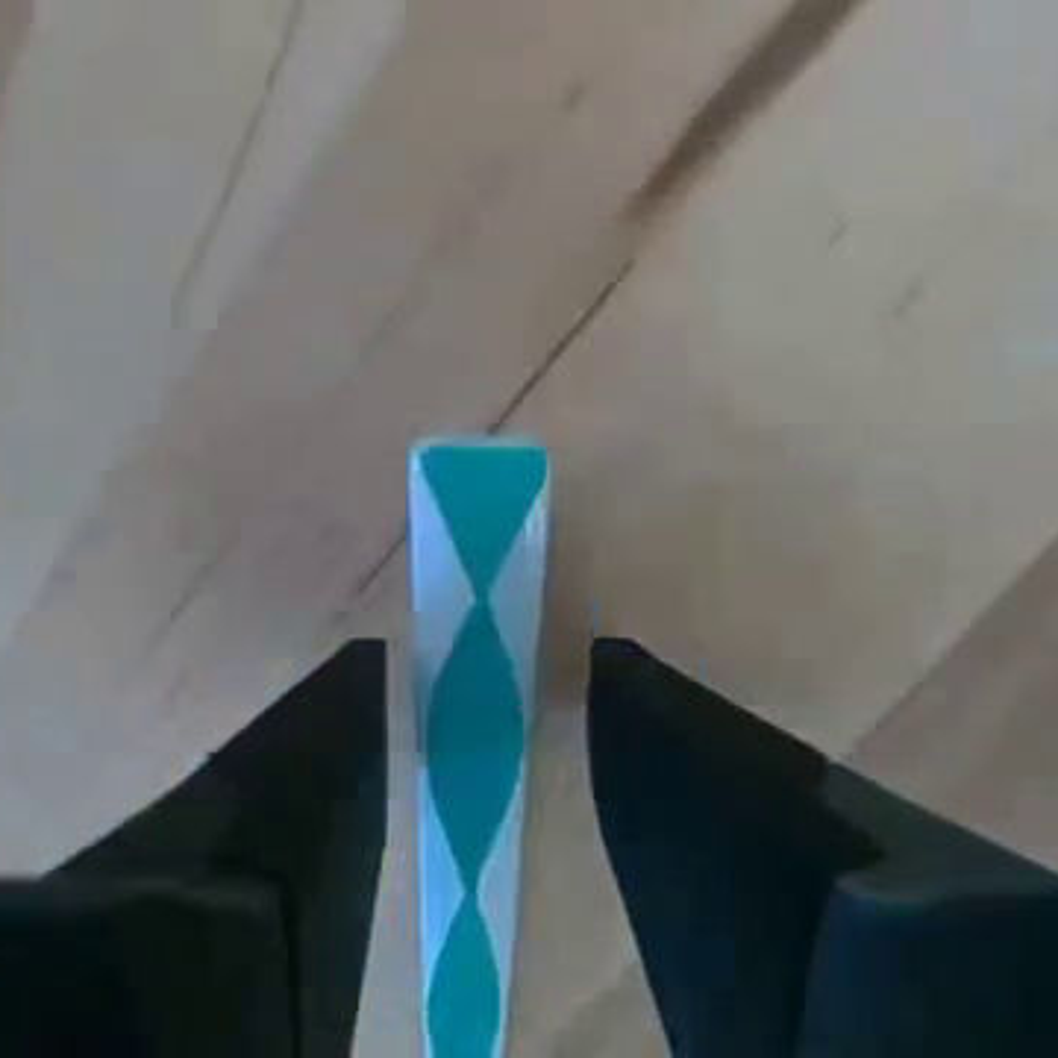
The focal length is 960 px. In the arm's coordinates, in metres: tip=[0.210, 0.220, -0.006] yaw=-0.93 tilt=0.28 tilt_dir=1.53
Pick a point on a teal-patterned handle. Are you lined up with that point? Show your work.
Teal-patterned handle: at (477, 706)
Spot straight below the gripper: (492, 692)
Error right in the picture: about -0.001 m
Error up in the picture: about -0.001 m
Picture right, in the arm's axes = (cos(yaw), sin(yaw)) = (cos(-0.93), sin(-0.93)) = (0.598, -0.802)
Picture up, in the arm's axes = (-sin(yaw), cos(yaw)) = (0.802, 0.598)
Move = error right * picture right + error up * picture up = -0.001 * (0.598, -0.802) + (-0.001) * (0.802, 0.598) = (-0.001, 0.000) m
New position = tip + move = (0.210, 0.220) + (-0.001, 0.000) = (0.209, 0.220) m
Distance to move = sqrt((-0.001)^2 + 0.000^2) = 0.001 m
Lined up (within 0.02 m)? 0.001 < 0.02, so yes
